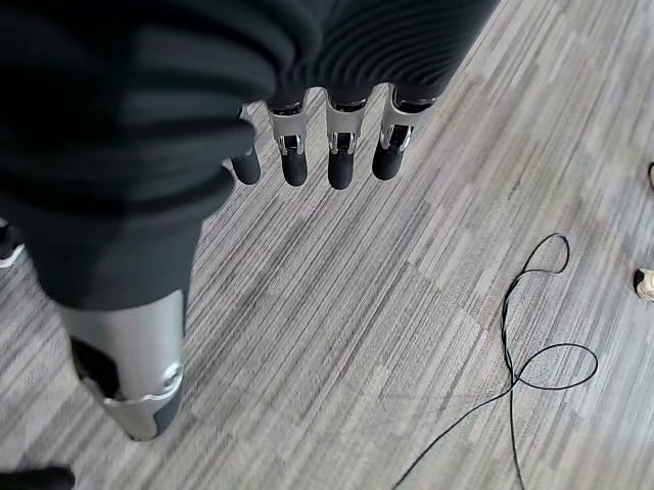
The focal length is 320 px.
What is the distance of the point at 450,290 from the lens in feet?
2.199

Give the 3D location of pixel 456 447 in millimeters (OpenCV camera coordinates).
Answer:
(304, 392, 672)

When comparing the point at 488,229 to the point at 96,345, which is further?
the point at 488,229

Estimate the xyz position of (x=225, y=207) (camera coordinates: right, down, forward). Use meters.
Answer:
(-0.133, -0.082, 0.500)

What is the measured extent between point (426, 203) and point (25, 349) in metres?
0.676

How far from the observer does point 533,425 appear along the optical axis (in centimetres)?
76.1

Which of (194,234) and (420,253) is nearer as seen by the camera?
(194,234)

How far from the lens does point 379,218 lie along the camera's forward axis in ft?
1.991

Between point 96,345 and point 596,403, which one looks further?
point 596,403

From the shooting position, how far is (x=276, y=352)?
0.524 m

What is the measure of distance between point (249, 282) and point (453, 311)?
0.432m

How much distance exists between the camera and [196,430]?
47.5cm

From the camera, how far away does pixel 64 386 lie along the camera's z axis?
40.8cm

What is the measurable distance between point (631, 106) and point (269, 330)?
1.257 metres

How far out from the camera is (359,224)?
1.939 feet

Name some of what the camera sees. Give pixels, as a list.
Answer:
- floor (409,328)

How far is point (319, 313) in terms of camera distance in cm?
55.6

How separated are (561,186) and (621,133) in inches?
13.80
